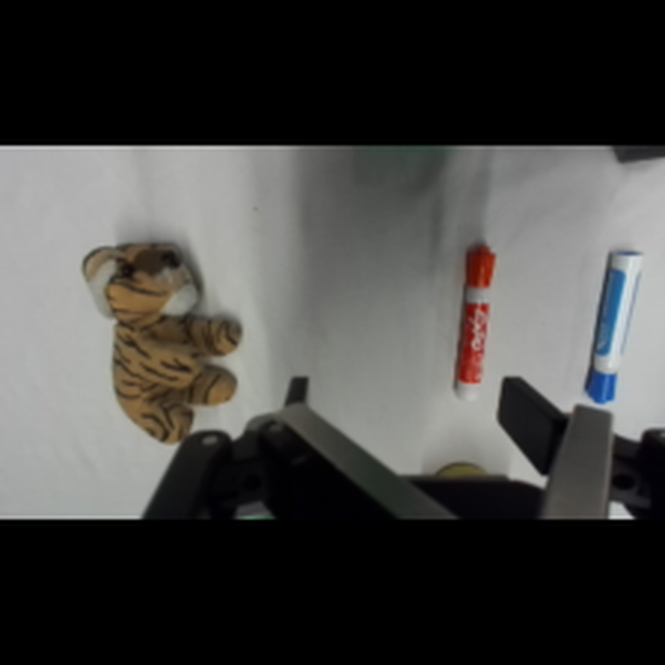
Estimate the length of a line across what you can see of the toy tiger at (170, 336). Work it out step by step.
True size: about 12.3 cm
Edges: (146, 243), (192, 415)
Size in the image = sqrt((192 - 146)^2 + (415 - 243)^2) = 178 px
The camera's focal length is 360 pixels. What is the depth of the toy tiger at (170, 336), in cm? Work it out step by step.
Depth = focal length * true size / size in the image = 360 * 12.3 / 178 = 24.9 cm
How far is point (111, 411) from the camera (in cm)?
32.1
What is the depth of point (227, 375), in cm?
30.4
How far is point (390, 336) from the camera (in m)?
0.301
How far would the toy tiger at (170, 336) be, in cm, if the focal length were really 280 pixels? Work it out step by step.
Depth = focal length * true size / size in the image = 280 * 12.3 / 178 = 19.3 cm
